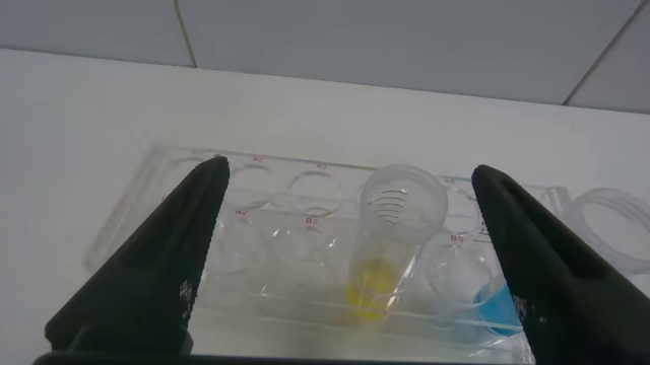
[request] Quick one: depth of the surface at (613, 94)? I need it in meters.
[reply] 0.329 meters
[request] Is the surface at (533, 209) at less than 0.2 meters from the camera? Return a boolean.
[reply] true
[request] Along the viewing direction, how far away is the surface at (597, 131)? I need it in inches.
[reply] 12.8 inches
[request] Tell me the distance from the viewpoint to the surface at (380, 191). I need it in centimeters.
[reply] 12.8 centimeters
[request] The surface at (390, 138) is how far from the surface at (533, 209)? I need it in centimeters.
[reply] 22.2 centimeters
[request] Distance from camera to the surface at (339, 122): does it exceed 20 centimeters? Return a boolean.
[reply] true
